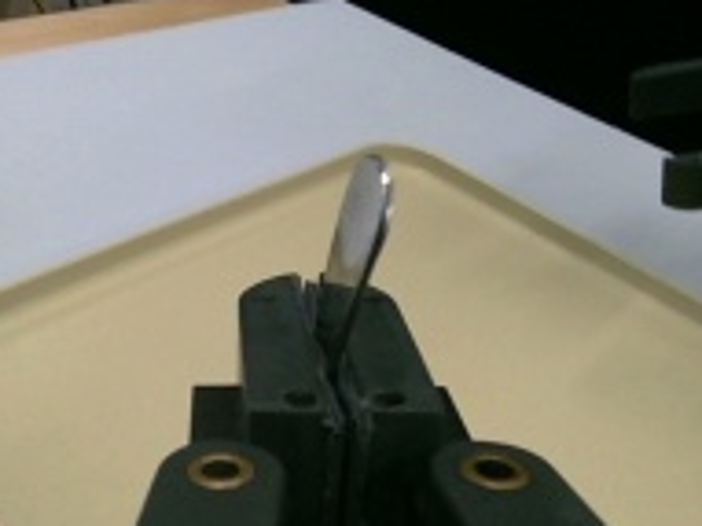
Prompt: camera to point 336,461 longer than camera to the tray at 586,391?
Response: no

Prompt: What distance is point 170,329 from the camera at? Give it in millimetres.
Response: 317 mm

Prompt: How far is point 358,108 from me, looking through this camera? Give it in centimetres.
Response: 54 cm

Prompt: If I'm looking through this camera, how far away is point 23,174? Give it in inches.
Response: 15 in

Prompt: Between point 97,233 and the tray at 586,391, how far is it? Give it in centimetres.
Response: 23 cm

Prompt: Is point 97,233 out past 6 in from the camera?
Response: yes

